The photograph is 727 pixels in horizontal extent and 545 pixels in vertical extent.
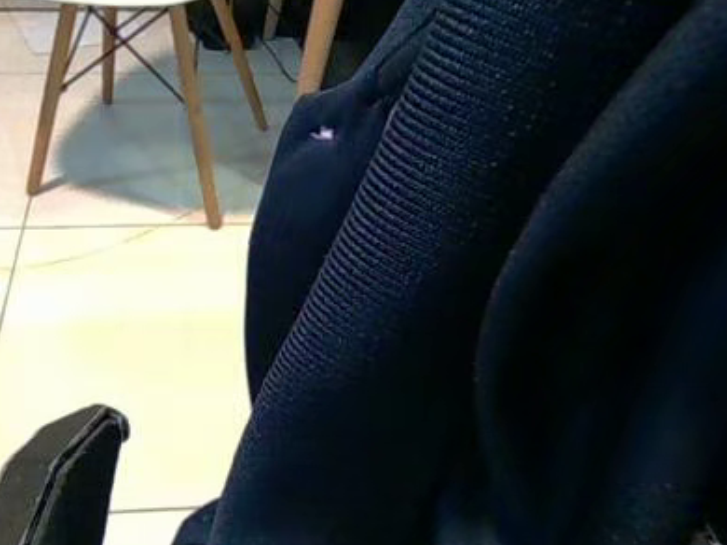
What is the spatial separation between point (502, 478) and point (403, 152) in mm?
38

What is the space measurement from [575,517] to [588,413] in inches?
0.46

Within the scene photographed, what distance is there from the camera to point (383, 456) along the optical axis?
0.312 feet

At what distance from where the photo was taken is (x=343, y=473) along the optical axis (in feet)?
0.322

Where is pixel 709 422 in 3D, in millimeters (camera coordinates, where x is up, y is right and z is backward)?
(-15, 34, -76)

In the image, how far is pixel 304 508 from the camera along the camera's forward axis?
86 millimetres

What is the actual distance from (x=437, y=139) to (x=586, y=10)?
17mm

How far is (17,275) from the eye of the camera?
1.047 m

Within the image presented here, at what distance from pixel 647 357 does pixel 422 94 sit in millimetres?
36

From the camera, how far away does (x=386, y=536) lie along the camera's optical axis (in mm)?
102

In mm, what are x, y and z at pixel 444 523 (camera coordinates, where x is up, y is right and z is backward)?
(-33, 11, -97)

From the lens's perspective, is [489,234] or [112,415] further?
[112,415]

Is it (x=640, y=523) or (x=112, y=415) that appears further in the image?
(x=112, y=415)

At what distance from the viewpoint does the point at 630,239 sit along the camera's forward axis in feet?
0.217

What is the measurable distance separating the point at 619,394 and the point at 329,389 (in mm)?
33

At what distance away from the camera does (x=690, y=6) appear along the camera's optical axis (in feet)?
0.228

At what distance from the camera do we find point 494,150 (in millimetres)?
75

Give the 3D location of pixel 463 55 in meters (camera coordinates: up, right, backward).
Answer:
(0.020, 0.009, -0.074)

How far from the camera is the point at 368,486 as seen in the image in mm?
98

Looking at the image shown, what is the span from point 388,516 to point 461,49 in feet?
0.196
